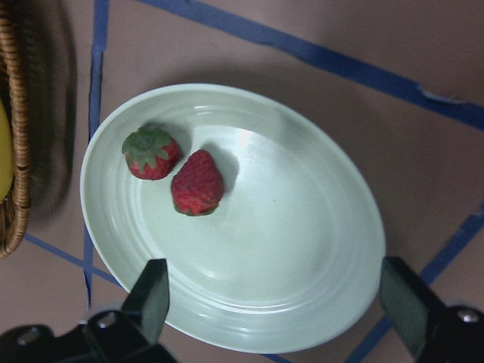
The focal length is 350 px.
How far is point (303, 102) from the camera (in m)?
0.19
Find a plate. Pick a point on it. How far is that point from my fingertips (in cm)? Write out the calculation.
Where the fingertips would meet: at (273, 265), depth ≈ 15.9 cm
Plate: at (274, 272), depth ≈ 24.4 cm
Forward = object depth - fingertip depth = 24.4 - 15.9 = 8.5 cm
Right of the fingertips ≈ 0.7 cm
Down from the fingertips ≈ 2.5 cm
Distance = sqrt(forward^2 + right^2 + down^2) = sqrt(8.5^2 + 0.7^2 + 2.5^2) = 8.9 cm
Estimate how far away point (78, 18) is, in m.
0.20
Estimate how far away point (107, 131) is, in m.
0.21
